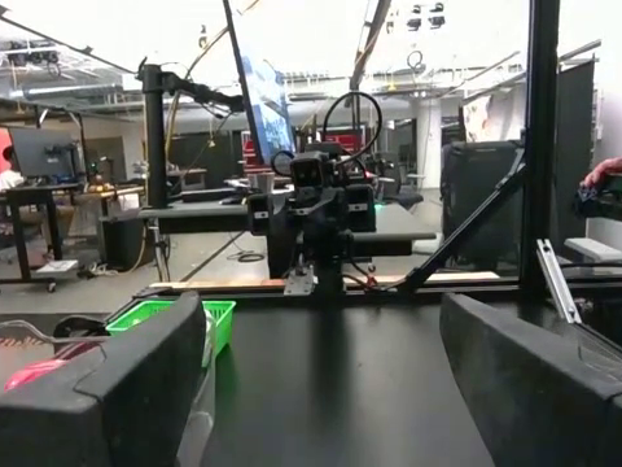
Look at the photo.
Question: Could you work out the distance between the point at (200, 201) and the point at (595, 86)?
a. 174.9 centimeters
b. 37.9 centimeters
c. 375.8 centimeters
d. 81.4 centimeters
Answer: c

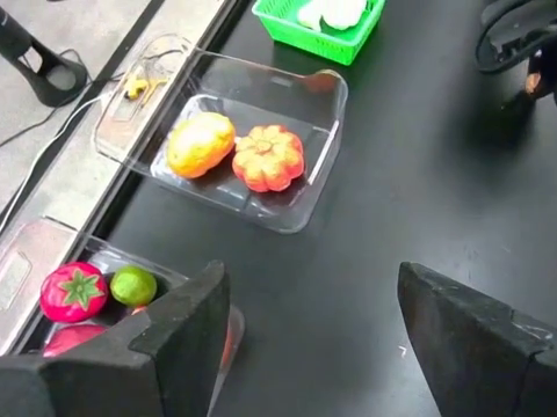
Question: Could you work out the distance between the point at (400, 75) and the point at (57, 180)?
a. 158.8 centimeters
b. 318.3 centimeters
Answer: a

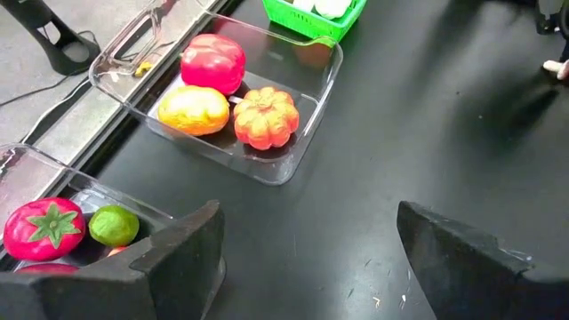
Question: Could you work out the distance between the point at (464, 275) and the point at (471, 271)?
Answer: 0.3 centimeters.

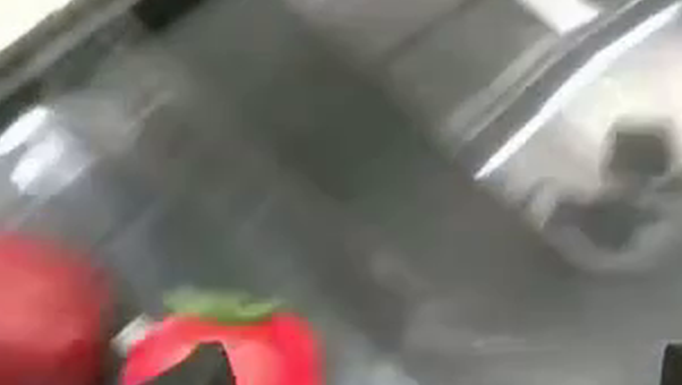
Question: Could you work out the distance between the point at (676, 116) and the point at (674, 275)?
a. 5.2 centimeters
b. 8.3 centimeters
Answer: b

